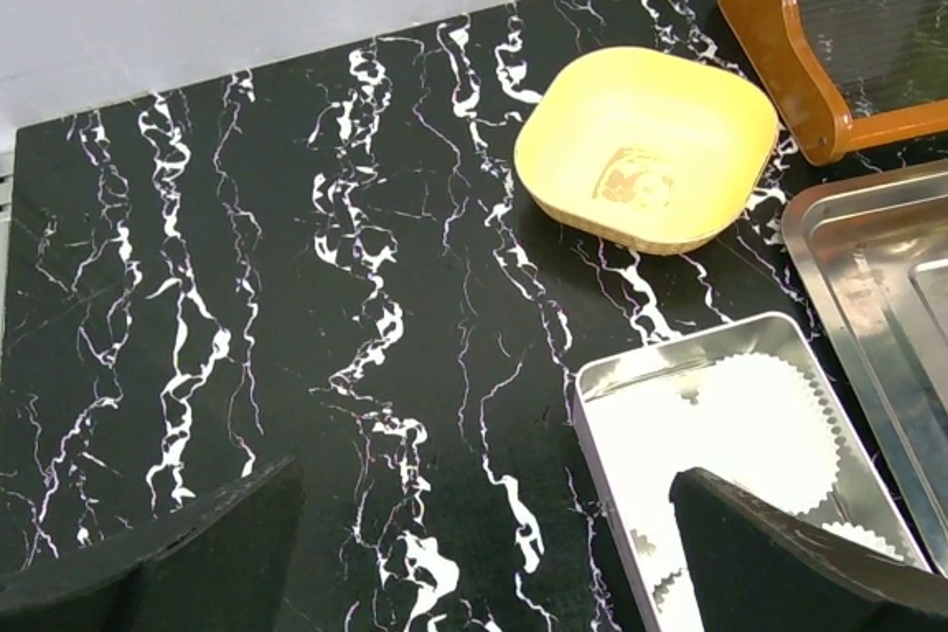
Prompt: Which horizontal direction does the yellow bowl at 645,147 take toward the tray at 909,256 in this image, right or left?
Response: Right

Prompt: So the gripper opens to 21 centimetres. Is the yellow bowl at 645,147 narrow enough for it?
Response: Yes

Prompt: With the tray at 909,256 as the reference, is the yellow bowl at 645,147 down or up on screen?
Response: Up

